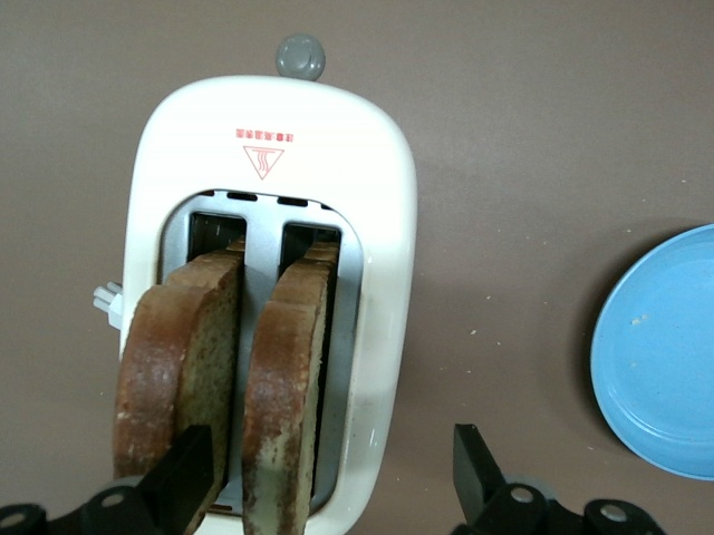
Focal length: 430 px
the bread at (286, 353) is the destination; in depth from the camera, the blue plate at (653, 340) goes closer
The side of the image the bread at (286, 353) must move toward to reach the blue plate at (653, 340) is the right.
